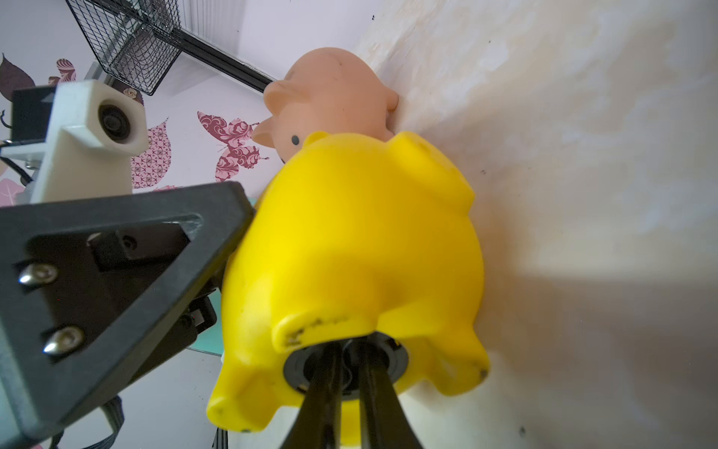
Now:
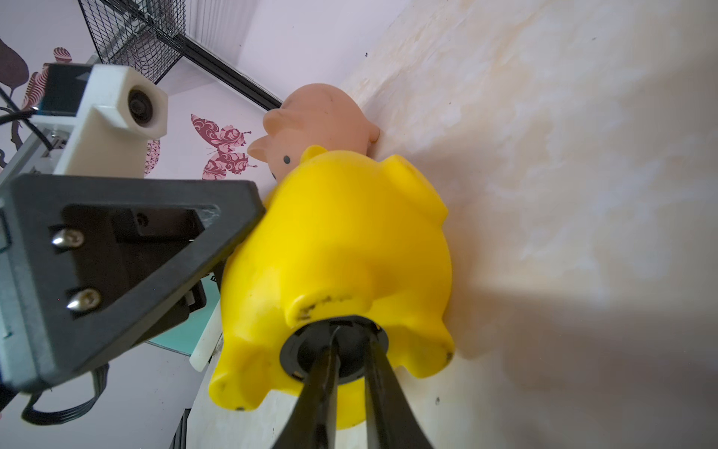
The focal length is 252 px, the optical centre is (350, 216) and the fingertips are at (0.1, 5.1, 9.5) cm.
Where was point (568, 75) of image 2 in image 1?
out of view
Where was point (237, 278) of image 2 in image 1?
[230, 292]
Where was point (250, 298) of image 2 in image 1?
[243, 315]
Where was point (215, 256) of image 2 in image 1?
[205, 272]
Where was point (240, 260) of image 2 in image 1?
[232, 272]
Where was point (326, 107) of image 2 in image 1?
[334, 72]
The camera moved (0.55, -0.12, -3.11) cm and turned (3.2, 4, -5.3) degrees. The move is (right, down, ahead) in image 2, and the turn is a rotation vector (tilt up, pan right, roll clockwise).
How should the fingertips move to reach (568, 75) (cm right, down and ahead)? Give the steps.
In image 1: out of view, so can't triangulate
Depth: about 12.7 cm
Right of the camera: about 11.1 cm
Down from the camera: about -6.6 cm
Offset = (right, down, depth) - fingertips = (11.1, -6.6, 12.7) - (0.1, 5.1, 9.5) = (11.0, -11.7, 3.2) cm
Would the fingertips close on that exact spot? no
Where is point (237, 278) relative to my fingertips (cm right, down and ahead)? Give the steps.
In image 1: (230, 292)
Lens distortion: small
Without the rotation = (230, 292) rotated by (-3.2, -4, 5.3) degrees = (198, 298)
Disparity in x = 198 - 237 = -39 px
Pixels from centre = 198 - 350 = -152 px
Depth = (focal length * move right - pixels from centre * move ahead) / disparity = (252 * 0.55 - (-152) * (-3.11)) / (-39) = (138.6 - 472.72) / (-39) = -334.12 / (-39) = 8.6 cm
Right of the camera = (x - centre x) * depth / focal length = (237 - 350) * 8.6 / 252 = -3.9 cm
Down from the camera = (y - centre y) * depth / focal length = (278 - 216) * 8.6 / 252 = 2.1 cm
Offset = (right, down, depth) - fingertips = (-3.9, 2.1, 8.6) - (0.1, 5.1, 9.5) = (-4.0, -3.0, -0.9) cm
Would the fingertips close on that exact spot? no
